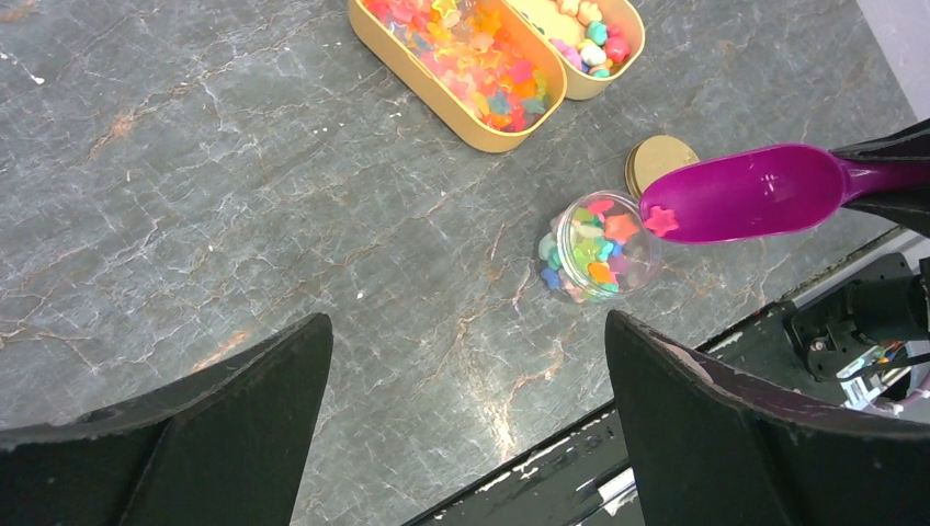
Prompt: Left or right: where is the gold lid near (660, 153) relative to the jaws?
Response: right

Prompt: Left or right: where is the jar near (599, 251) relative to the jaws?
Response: right

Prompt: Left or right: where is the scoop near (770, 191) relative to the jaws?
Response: right

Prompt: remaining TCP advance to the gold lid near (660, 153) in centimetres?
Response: 28cm

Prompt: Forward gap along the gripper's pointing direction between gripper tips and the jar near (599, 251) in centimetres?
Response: 16cm

